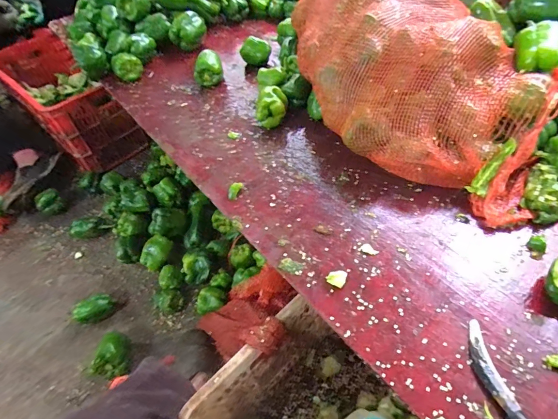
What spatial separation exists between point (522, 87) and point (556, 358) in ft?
1.351

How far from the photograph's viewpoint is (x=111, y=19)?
0.912m

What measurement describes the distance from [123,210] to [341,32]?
678 millimetres

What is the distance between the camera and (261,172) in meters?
0.690

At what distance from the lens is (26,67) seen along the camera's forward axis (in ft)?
3.539

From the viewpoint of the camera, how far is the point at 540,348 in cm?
43.4

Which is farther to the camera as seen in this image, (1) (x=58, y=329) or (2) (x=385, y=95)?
(1) (x=58, y=329)

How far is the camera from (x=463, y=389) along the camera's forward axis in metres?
0.420

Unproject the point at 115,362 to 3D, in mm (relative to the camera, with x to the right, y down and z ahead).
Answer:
(-335, 315, 766)

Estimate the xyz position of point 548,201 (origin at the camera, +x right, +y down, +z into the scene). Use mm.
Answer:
(430, -14, 536)

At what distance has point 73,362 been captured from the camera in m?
0.804

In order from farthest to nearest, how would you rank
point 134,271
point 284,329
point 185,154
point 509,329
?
point 134,271 → point 185,154 → point 284,329 → point 509,329

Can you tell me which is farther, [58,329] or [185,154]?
[58,329]

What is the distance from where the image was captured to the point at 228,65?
922 millimetres

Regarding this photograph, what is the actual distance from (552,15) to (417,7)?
0.854 ft

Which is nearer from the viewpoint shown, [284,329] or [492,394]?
[492,394]

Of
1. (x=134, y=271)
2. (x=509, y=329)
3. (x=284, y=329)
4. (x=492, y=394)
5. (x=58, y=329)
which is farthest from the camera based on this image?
(x=134, y=271)

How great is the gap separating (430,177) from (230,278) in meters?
0.530

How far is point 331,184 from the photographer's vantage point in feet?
2.154

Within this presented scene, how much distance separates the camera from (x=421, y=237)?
56.1 cm

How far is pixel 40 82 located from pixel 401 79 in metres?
1.125

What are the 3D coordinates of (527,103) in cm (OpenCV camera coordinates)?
(40.3, -17.2, 54.9)

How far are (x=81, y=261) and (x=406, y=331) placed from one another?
836mm
